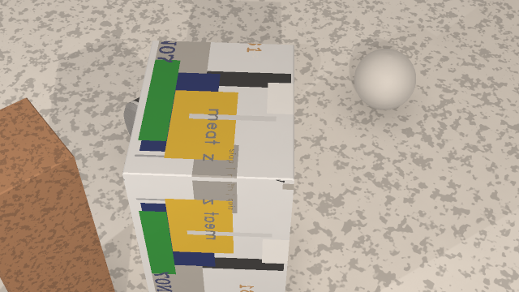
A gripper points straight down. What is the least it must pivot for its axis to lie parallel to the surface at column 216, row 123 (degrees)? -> 90
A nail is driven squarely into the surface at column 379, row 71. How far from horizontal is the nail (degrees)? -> 52
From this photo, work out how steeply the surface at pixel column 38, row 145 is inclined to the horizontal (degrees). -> 0
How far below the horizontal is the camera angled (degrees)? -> 48
